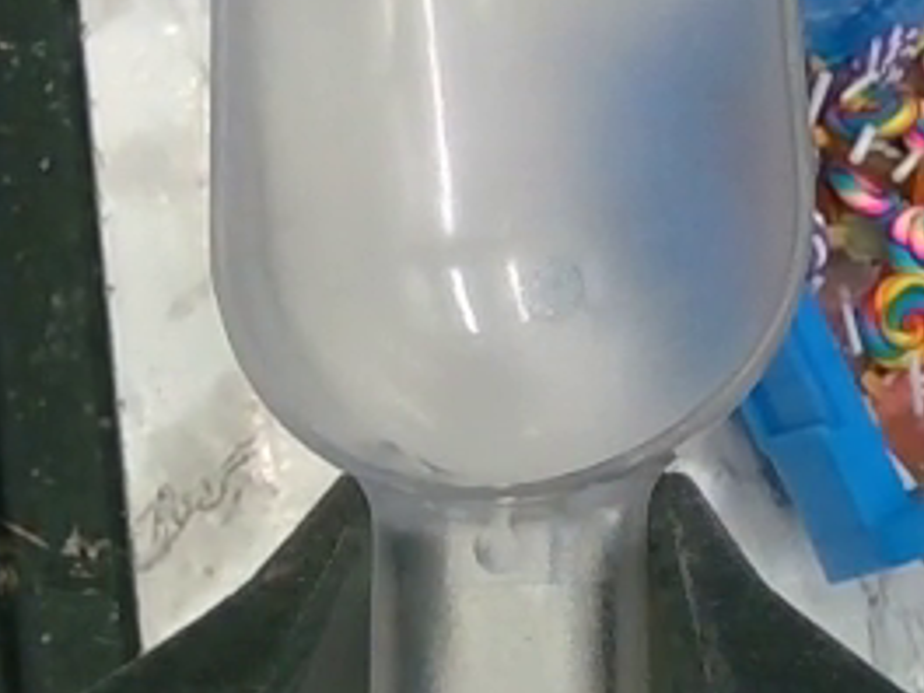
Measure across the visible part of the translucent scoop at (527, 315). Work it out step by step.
Real span: about 5.4 cm
Edge pixels: (222, 315), (789, 315)
Apparent span = 789 - 222 = 567 px
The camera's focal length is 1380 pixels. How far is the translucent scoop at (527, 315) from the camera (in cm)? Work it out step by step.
Distance = focal length * real span / apparent span = 1380 * 5.4 / 567 = 13.1 cm
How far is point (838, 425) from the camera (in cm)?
35.5
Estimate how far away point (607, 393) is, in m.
0.126
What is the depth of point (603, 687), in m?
0.124
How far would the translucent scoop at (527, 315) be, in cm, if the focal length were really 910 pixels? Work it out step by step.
Distance = focal length * real span / apparent span = 910 * 5.4 / 567 = 8.7 cm
